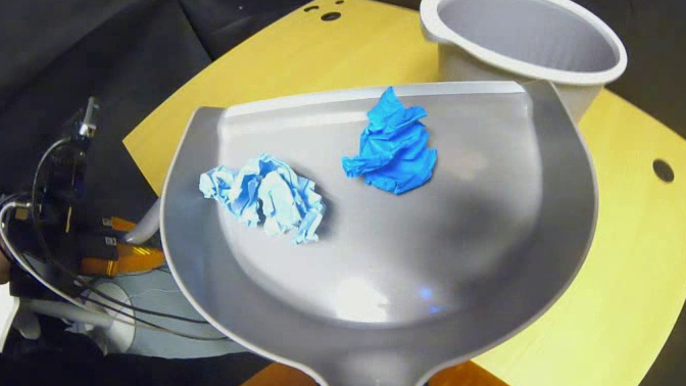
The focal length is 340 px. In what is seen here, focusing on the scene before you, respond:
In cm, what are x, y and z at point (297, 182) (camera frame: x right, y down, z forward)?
(-2.4, -0.6, 17.1)

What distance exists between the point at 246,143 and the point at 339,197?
70mm

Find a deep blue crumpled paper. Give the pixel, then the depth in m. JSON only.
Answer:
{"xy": [393, 144], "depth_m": 0.165}

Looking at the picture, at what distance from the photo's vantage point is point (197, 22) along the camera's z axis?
2.534 ft

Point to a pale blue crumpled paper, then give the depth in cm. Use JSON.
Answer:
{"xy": [264, 196], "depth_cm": 17.0}

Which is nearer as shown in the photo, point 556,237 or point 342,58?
point 556,237

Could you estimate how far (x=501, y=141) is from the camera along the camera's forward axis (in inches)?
6.39

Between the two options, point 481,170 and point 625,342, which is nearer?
point 481,170

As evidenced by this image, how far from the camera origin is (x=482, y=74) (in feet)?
0.791

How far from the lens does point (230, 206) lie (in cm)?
17.1

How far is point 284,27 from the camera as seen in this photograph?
2.163 ft

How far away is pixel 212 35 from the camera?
32.04 inches

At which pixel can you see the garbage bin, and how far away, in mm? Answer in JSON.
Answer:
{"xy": [524, 37], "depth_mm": 314}

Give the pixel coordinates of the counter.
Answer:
[631, 273]

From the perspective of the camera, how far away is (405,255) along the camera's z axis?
15.4 cm

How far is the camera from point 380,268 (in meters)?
0.154

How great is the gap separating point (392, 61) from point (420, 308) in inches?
20.05

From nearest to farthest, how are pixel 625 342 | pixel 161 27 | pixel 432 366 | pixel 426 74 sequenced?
pixel 432 366 → pixel 625 342 → pixel 426 74 → pixel 161 27

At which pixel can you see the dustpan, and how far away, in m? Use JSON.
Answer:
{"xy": [380, 233], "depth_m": 0.161}

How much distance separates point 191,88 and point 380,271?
659mm

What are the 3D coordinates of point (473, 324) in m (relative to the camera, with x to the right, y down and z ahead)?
(0.053, 0.062, 0.118)
